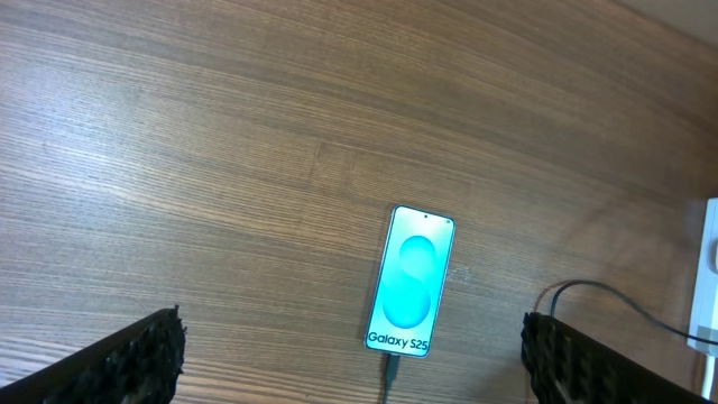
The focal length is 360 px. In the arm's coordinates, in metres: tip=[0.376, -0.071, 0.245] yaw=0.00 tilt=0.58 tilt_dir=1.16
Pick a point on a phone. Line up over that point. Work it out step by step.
Phone: at (420, 236)
Spot straight below the gripper: (289, 256)
Offset right in the image ~ 0.132 m
Offset up in the image ~ 0.020 m
Image right, in the arm's axes = (cos(yaw), sin(yaw)) = (cos(0.00), sin(0.00)) = (1.000, 0.000)
Image up, in the arm's axes = (-sin(yaw), cos(yaw)) = (0.000, 1.000)
Move = offset right * image right + offset up * image up = 0.132 * (1.000, 0.000) + 0.020 * (0.000, 1.000) = (0.132, 0.020) m
New position = tip + move = (0.376, -0.071) + (0.132, 0.020) = (0.508, -0.051) m
Length of the move = sqrt(0.132**2 + 0.020**2) = 0.134 m
Lined up before moving (within 0.02 m)? 0.134 >= 0.02, so no
